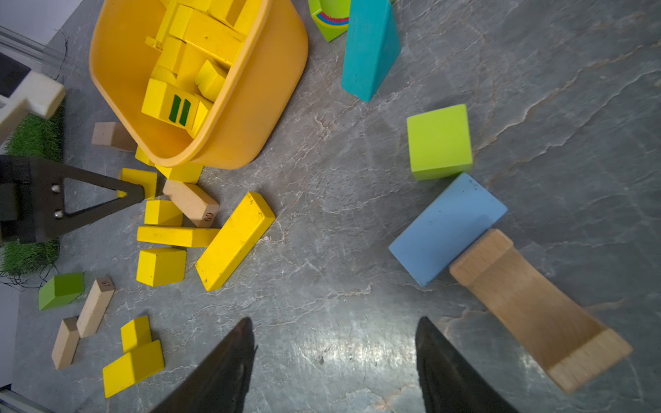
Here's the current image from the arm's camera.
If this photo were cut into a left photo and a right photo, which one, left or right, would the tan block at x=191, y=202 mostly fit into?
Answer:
left
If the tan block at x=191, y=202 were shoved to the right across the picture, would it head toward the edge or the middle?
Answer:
the middle
